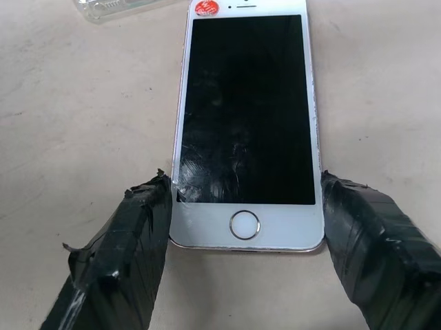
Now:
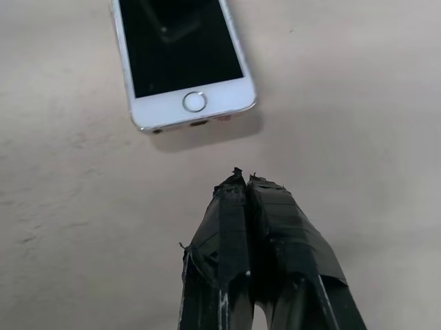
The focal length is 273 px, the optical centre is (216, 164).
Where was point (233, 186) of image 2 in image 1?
on the gripper
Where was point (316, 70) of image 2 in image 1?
out of view
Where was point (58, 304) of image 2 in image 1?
out of view
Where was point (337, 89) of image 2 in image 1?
out of view
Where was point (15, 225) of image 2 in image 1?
out of view
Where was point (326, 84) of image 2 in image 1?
out of view
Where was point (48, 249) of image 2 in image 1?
out of view
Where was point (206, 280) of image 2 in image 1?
on the gripper
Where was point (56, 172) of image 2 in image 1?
out of view
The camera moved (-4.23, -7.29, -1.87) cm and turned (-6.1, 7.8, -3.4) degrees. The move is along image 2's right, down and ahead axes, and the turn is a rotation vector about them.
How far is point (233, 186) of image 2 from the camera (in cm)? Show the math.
In image 1: it moves with the camera, so can't triangulate
Estimated depth ≈ 9.3 cm
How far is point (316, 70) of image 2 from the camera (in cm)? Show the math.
In image 1: out of view, so can't triangulate
Estimated depth ≈ 13.4 cm
